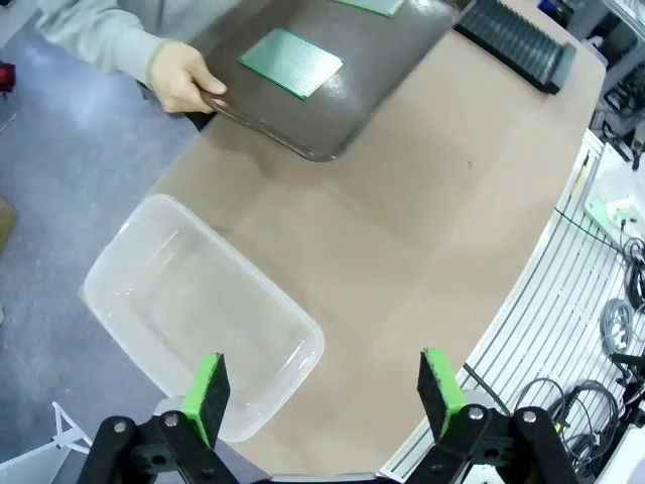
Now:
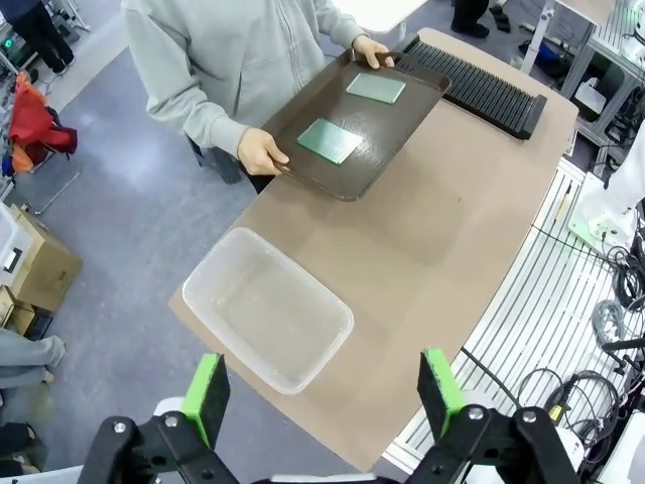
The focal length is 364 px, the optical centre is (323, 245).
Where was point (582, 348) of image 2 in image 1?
[586, 354]
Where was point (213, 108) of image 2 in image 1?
[121, 17]
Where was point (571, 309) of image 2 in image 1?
[581, 307]
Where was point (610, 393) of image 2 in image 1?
[608, 405]
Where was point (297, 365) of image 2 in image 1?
[242, 385]
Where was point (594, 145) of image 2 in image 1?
hidden
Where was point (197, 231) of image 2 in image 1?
[138, 175]
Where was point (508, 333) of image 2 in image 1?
[509, 334]
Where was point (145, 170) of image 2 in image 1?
[86, 106]
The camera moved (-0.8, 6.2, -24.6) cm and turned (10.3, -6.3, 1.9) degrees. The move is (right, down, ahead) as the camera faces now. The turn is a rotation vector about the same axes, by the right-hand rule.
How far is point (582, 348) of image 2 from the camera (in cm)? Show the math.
In image 1: (586, 354)
Lens distortion: too large to triangulate
Depth by eye ≈ 79.5 cm
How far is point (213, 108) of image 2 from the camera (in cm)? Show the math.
In image 1: (121, 17)
Lens distortion: too large to triangulate
Depth by eye ≈ 68.9 cm
